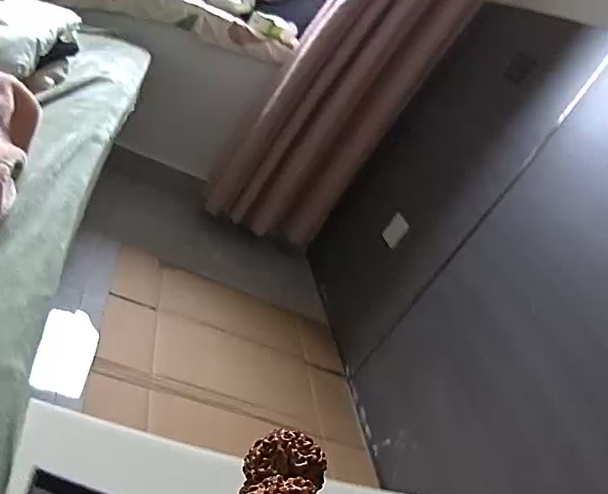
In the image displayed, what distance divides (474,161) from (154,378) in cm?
96.0

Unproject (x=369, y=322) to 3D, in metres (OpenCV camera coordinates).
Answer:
(0.184, 0.208, 1.426)

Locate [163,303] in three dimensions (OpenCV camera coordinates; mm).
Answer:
(-345, 131, 1237)

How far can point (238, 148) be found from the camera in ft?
5.280

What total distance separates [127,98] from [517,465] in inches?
40.76

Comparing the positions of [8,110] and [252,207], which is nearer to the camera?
[8,110]

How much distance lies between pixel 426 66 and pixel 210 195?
32.20 inches

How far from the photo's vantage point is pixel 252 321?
1381mm

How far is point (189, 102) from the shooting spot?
5.405 feet

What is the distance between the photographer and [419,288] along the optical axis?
4.253 ft

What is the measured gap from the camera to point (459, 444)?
95.1 cm

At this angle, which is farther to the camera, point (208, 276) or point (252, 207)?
point (252, 207)

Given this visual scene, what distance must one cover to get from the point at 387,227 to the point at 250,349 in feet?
1.877

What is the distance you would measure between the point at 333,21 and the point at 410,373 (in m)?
1.025

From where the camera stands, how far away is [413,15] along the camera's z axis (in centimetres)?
147.9

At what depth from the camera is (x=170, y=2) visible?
4.815ft

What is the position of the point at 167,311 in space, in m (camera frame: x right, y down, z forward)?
(-0.330, 0.150, 1.218)

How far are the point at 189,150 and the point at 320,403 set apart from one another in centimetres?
98.3

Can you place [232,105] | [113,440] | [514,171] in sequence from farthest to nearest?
1. [232,105]
2. [514,171]
3. [113,440]

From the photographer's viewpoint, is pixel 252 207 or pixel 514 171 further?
pixel 252 207

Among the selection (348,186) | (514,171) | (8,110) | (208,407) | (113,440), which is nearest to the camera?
(113,440)

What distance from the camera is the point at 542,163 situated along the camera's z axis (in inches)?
43.33

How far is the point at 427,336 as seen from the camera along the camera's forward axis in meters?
1.192
